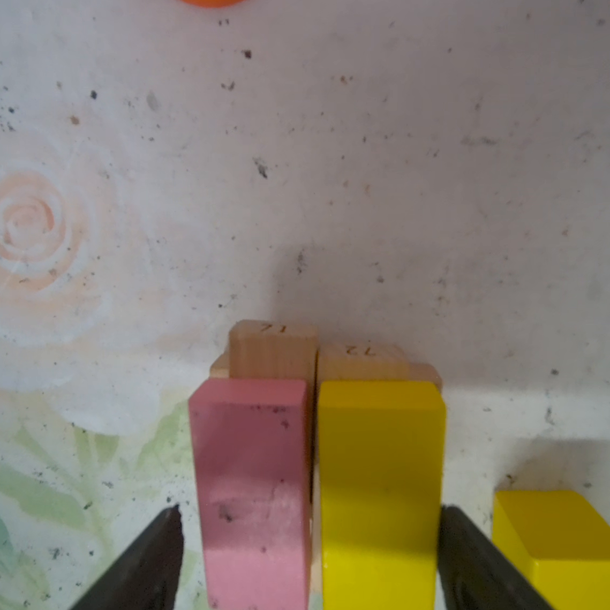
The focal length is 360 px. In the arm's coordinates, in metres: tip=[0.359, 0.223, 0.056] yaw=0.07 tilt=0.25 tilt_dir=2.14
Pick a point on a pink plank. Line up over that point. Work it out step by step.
Pink plank: pixel (250, 483)
Spot straight below the gripper: (305, 528)
Offset right in the image ≈ -0.013 m
Offset up in the image ≈ 0.012 m
Image right, in the arm's axes = (cos(yaw), sin(yaw)) = (cos(0.07), sin(0.07)) = (0.998, 0.070)
Image up, in the arm's axes = (-sin(yaw), cos(yaw)) = (-0.070, 0.998)
Move = offset right * image right + offset up * image up = -0.013 * (0.998, 0.070) + 0.012 * (-0.070, 0.998) = (-0.014, 0.011) m
Goal = tip + move = (0.359, 0.223) + (-0.014, 0.011) = (0.345, 0.234) m
Length of the move = sqrt((-0.014)^2 + 0.011^2) = 0.018 m
Lined up already (within 0.02 m)? 0.018 < 0.02, so yes
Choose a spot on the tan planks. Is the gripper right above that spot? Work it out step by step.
Tan planks: pixel (273, 349)
Spot straight below the gripper: (305, 528)
Offset right in the image ≈ -0.010 m
Offset up in the image ≈ 0.041 m
Image right, in the arm's axes = (cos(yaw), sin(yaw)) = (cos(0.07), sin(0.07)) = (0.998, 0.070)
Image up, in the arm's axes = (-sin(yaw), cos(yaw)) = (-0.070, 0.998)
Move = offset right * image right + offset up * image up = -0.010 * (0.998, 0.070) + 0.041 * (-0.070, 0.998) = (-0.013, 0.040) m
Goal = tip + move = (0.359, 0.223) + (-0.013, 0.040) = (0.346, 0.263) m
Length of the move = sqrt((-0.013)^2 + 0.040^2) = 0.042 m
Lined up (within 0.02 m)? 0.042 >= 0.02, so no
